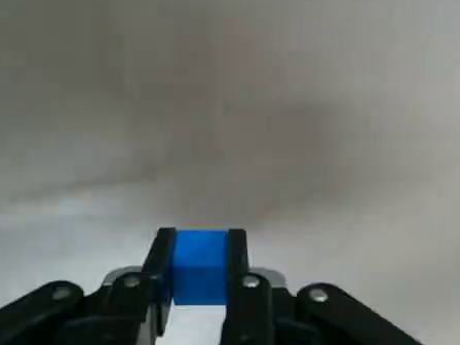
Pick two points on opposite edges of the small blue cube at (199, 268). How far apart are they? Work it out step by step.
Actual span ~ 2.5 cm
Edge pixels: (199, 231), (199, 304)
Apparent span = 304 - 231 = 73 px
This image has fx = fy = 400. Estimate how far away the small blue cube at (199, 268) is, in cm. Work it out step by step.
Distance from the camera = focal length * actual span / apparent span = 400 * 2.5 / 73 = 13.7 cm
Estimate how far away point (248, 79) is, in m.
0.206
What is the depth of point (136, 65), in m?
0.195
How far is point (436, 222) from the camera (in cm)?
26.4
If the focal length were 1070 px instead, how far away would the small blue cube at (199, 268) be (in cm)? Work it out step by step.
Distance from the camera = focal length * actual span / apparent span = 1070 * 2.5 / 73 = 36.6 cm
